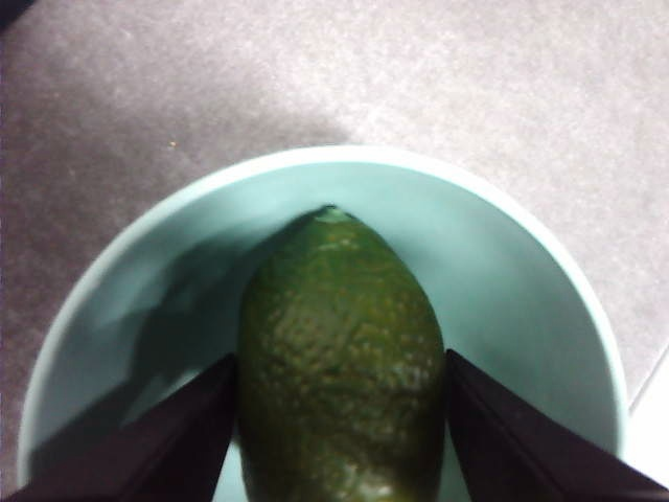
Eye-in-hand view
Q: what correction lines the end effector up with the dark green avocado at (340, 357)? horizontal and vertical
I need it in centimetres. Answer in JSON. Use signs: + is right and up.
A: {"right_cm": 0, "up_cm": 2}
